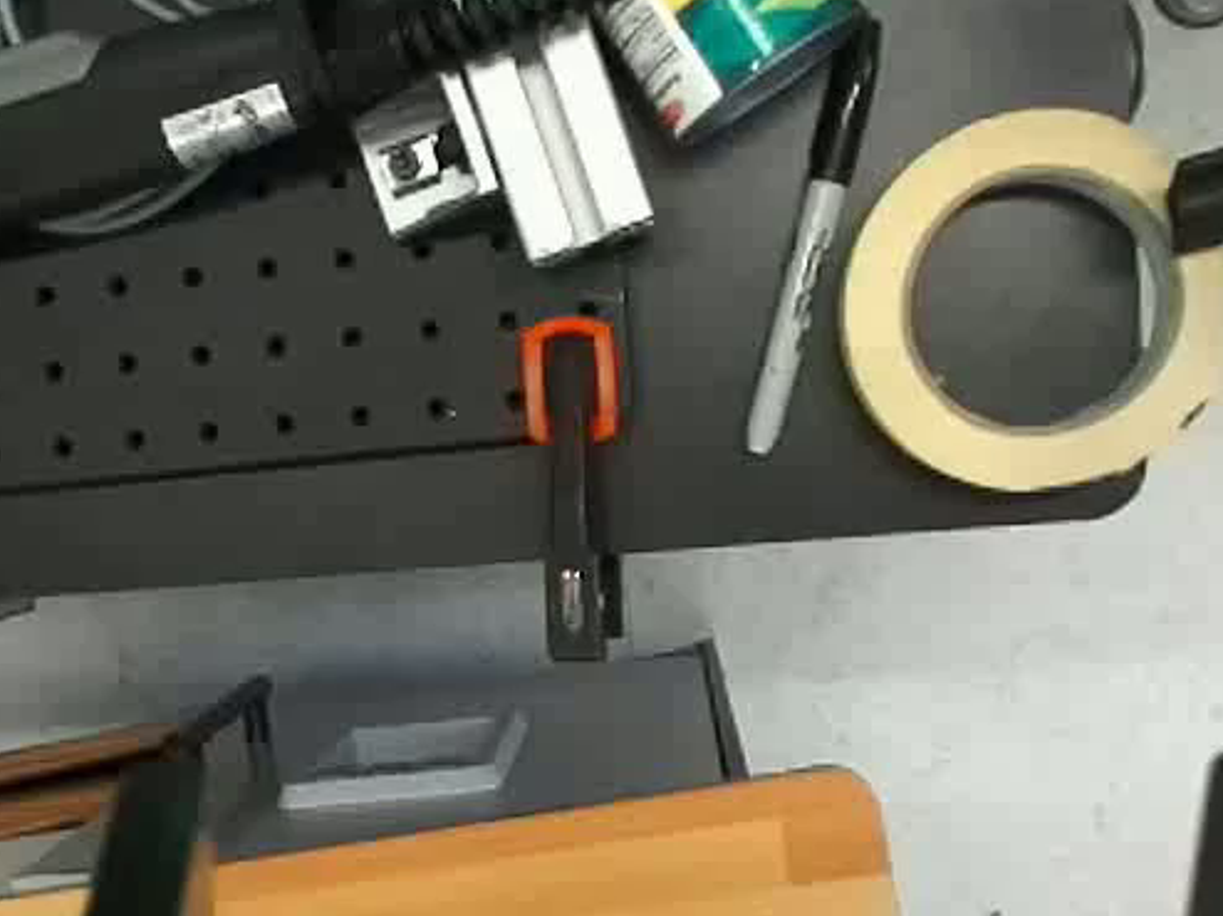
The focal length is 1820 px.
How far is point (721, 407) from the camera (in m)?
0.567
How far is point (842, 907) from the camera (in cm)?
72.3
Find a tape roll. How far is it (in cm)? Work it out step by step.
Location: (899, 303)
Opposite edges: (891, 444), (1172, 176)
Size in the image = √((1172 - 891)² + (444 - 176)²) = 388 px
Actual size ≈ 10.8 cm
Distance = focal length × actual size / size in the image = 1820 × 10.8 / 388 = 50.7 cm
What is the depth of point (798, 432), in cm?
56.5
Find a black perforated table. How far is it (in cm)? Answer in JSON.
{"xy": [219, 355], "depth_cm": 58.5}
